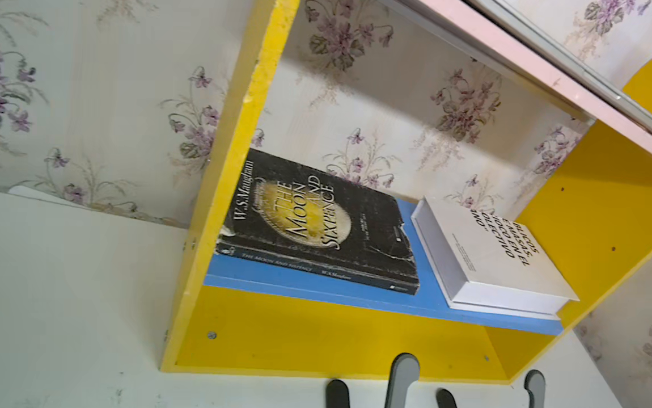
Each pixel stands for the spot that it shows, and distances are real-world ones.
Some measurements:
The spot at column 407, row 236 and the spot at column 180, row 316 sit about 0.28 metres from each other.
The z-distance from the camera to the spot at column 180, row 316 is 0.38 metres.
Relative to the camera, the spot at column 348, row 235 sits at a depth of 0.43 metres.
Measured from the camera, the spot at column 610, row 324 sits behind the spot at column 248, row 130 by 0.52 metres.
